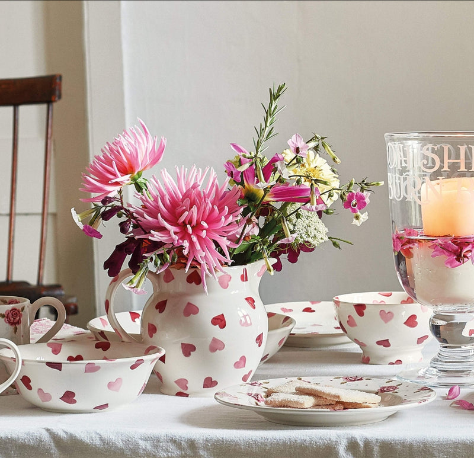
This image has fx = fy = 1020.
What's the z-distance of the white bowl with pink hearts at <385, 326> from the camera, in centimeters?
118.0 cm
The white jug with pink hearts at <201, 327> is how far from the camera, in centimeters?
104.6 cm
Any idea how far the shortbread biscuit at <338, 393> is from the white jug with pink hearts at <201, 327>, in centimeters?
16.7 cm
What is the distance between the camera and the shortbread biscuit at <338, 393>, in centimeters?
95.7 cm
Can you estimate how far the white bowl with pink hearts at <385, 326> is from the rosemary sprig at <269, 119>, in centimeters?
28.4 cm
